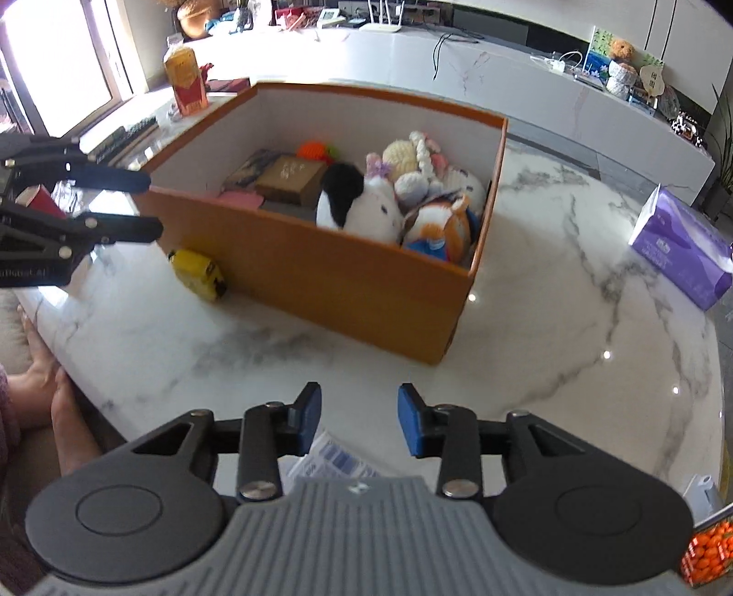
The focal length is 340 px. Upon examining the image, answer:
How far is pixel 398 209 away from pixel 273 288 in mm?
123

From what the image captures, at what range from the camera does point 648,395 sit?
238 mm

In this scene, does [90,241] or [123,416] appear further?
[123,416]

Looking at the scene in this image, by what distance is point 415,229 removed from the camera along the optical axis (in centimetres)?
26.1

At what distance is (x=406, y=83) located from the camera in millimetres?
1441

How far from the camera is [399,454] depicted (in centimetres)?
23.0

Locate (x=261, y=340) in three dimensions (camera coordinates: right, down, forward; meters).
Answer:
(-0.085, 0.026, 0.282)

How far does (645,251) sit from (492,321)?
262 mm

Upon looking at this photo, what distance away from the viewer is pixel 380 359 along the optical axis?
0.27 m

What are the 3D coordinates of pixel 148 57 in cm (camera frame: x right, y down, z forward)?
(-162.4, -192.3, 168.9)

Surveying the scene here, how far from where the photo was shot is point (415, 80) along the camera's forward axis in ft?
4.62

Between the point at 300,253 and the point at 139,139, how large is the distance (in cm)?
58.4

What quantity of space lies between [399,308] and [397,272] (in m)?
0.03

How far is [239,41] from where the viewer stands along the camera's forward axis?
59.80 inches

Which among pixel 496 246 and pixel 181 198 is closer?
pixel 181 198

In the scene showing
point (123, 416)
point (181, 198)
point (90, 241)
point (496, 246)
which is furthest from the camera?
point (496, 246)

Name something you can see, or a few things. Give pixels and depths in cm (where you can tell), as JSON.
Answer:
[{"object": "purple tissue pack", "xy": [683, 250]}, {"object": "black-and-white plush", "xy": [358, 201], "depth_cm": 25.3}, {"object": "red-and-gold carton", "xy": [186, 80], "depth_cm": 49.2}, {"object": "orange box", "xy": [321, 279], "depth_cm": 22.5}, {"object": "orange-white plush", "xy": [440, 220], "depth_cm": 25.4}, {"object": "orange-print pack", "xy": [708, 553]}]

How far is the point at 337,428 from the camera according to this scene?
242 millimetres
